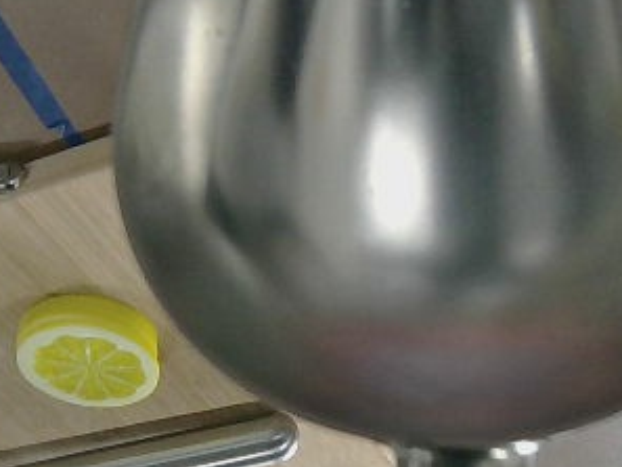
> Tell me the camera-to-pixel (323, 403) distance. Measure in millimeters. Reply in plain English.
The depth of pixel (323, 403) is 117 mm.
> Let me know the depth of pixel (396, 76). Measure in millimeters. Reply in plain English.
The camera sees pixel (396, 76) at a depth of 102 mm.
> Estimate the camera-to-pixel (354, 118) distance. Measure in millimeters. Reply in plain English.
Along the camera's viewing axis, pixel (354, 118) is 103 mm out.
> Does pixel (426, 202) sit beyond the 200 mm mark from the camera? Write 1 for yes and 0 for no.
0
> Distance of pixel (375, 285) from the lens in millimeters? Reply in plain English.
Pixel (375, 285) appears at a camera distance of 103 mm.
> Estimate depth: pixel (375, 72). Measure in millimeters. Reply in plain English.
The z-distance from the camera to pixel (375, 72) is 102 mm.
